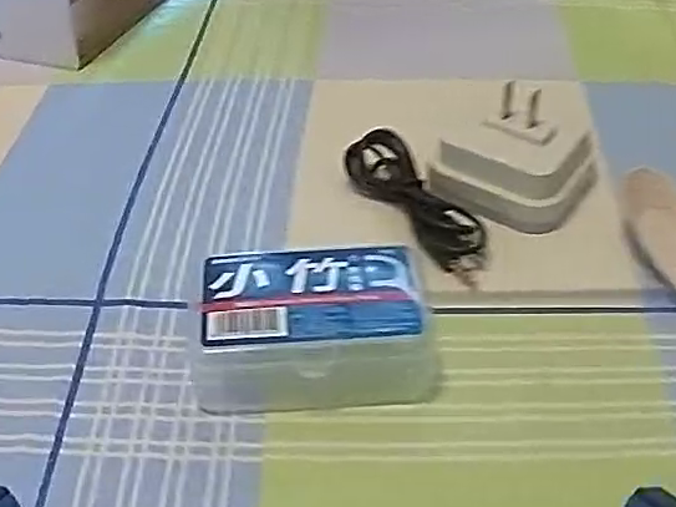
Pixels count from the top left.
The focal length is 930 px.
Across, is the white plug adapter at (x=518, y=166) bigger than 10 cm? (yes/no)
no
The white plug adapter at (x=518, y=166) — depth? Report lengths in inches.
15.0 in
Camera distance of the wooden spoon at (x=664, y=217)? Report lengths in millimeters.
373 mm
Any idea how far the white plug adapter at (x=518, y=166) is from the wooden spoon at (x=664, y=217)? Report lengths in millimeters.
66 mm
